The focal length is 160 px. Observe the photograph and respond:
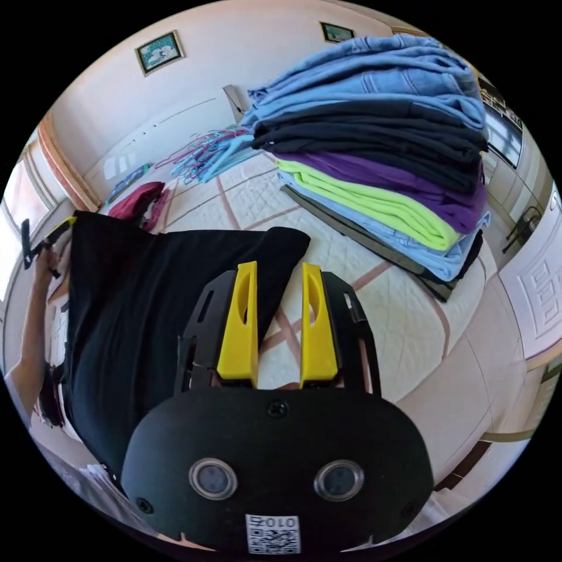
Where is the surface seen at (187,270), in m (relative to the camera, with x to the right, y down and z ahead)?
(-0.164, -0.028, 0.262)

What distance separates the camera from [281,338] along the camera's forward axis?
188mm

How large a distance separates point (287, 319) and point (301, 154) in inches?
10.49

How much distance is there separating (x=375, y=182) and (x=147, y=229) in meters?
0.56

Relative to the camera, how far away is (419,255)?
0.534 feet

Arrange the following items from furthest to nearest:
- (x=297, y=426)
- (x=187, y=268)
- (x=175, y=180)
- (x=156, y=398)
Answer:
(x=175, y=180)
(x=187, y=268)
(x=156, y=398)
(x=297, y=426)

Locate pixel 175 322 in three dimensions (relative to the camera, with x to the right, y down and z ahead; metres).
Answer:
(-0.158, 0.054, 0.213)

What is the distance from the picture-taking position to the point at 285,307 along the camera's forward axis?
0.20m

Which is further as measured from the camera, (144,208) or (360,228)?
(144,208)

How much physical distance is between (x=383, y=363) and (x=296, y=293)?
5.43 inches

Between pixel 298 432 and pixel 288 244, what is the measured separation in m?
0.23

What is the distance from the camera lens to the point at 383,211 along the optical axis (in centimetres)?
16.6

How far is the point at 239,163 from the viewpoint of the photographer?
1.600 feet

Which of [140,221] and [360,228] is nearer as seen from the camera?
[360,228]

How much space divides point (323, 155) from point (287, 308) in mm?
220

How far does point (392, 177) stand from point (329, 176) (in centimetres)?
10.9

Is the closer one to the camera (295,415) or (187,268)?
(295,415)

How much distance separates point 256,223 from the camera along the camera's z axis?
0.984 feet

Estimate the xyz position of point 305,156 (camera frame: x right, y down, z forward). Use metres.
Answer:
(0.042, -0.215, 0.222)

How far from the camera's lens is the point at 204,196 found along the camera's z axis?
1.335 ft

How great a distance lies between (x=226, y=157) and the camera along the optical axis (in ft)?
1.64

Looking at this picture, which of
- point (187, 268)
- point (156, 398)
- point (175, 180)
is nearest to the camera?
point (156, 398)

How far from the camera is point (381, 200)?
6.46 inches
